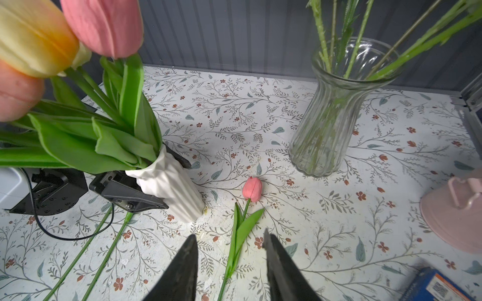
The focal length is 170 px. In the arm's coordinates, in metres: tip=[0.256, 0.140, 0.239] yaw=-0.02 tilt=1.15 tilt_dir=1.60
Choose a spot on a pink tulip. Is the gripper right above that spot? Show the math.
Pink tulip: at (252, 189)
Spot straight below the gripper: (251, 276)
Offset right in the picture ≈ 0.010 m
Offset up in the picture ≈ 0.123 m
Picture right, in the arm's axes = (cos(yaw), sin(yaw)) = (cos(-0.02), sin(-0.02)) = (1.000, -0.020)
Picture up, in the arm's axes = (-sin(yaw), cos(yaw)) = (0.020, 1.000)
Move = offset right × picture right + offset up × picture up = 0.010 × (1.000, -0.020) + 0.123 × (0.020, 1.000) = (0.012, 0.123) m
Target = tip + move = (0.256, 0.140) + (0.012, 0.123) = (0.268, 0.263) m
Distance to move = √(0.012² + 0.123²) = 0.124 m
Lined up (within 0.02 m)? 0.124 ≥ 0.02, so no
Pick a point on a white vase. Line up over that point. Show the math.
White vase: at (177, 193)
Spot straight below the gripper: (251, 276)
Offset right in the picture ≈ -0.103 m
Offset up in the picture ≈ 0.091 m
Picture right, in the arm's axes = (cos(yaw), sin(yaw)) = (cos(-0.02), sin(-0.02)) = (1.000, -0.020)
Picture up, in the arm's axes = (-sin(yaw), cos(yaw)) = (0.020, 1.000)
Move = offset right × picture right + offset up × picture up = -0.103 × (1.000, -0.020) + 0.091 × (0.020, 1.000) = (-0.101, 0.093) m
Target = tip + move = (0.256, 0.140) + (-0.101, 0.093) = (0.155, 0.233) m
Distance to move = √((-0.101)² + 0.093²) = 0.137 m
Lined up to begin with (within 0.02 m)? 0.137 ≥ 0.02, so no
